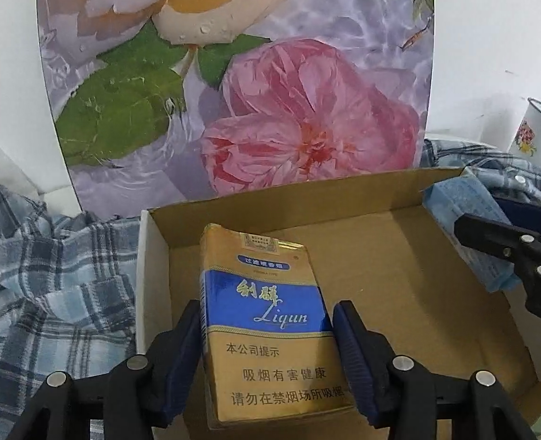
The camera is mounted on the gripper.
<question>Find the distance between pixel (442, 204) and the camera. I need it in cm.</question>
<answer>15.3 centimetres</answer>
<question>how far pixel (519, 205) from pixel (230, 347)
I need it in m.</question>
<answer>0.182 metres</answer>
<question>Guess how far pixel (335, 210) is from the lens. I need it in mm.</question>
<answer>195 millimetres</answer>
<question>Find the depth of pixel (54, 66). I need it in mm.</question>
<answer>137 millimetres</answer>
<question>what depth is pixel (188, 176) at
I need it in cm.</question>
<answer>20.5 centimetres</answer>
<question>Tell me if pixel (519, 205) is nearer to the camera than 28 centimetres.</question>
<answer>Yes</answer>
